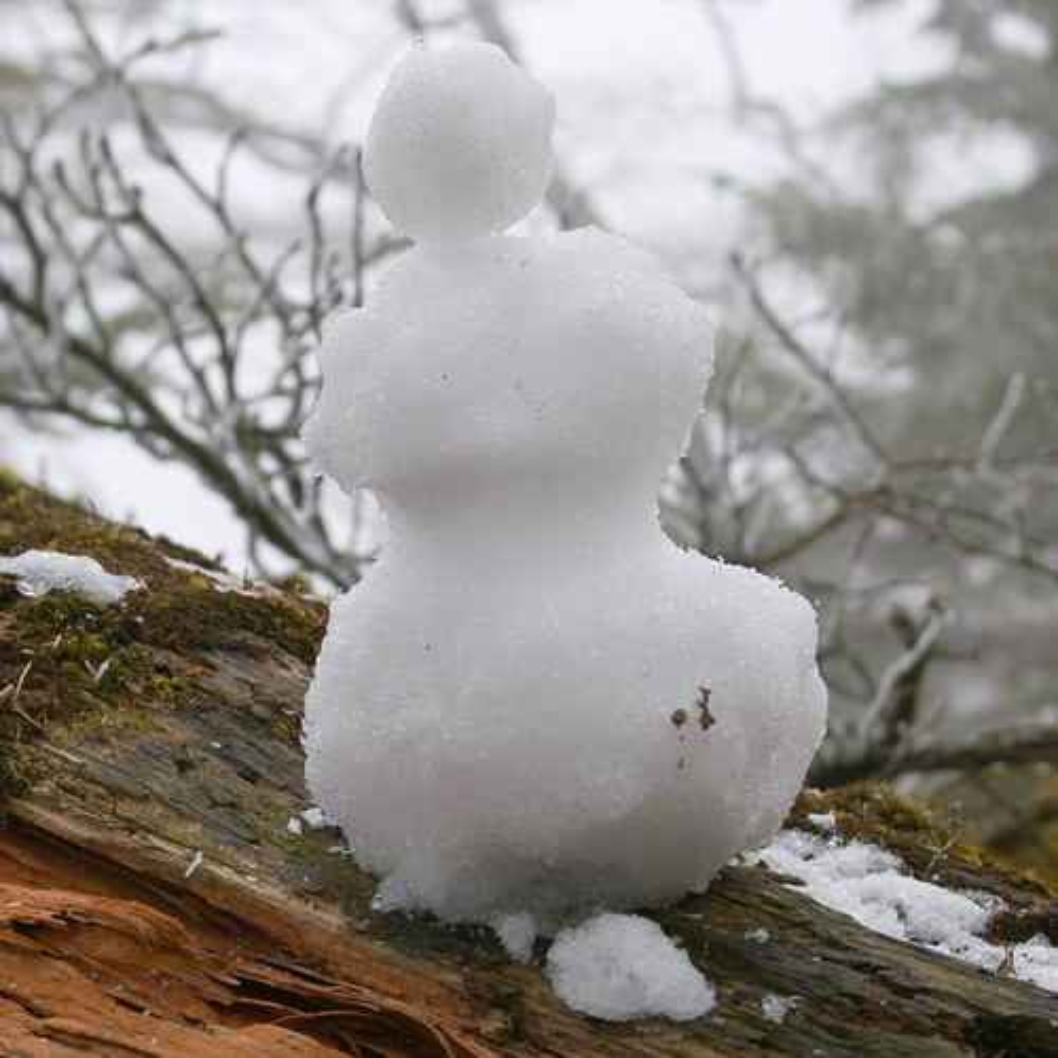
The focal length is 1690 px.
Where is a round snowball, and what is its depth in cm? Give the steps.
Position in the image: (460, 142)
Edge pixels: (413, 238), (502, 51)
Size in pixels = sqrt((502 - 413)^2 + (238 - 51)^2) = 207 px
Physical size: about 6.3 cm
Depth = focal length * physical size / size in pixels = 1690 * 6.3 / 207 = 51.4 cm
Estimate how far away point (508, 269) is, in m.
0.517
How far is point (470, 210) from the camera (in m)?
0.520
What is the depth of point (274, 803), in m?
0.568
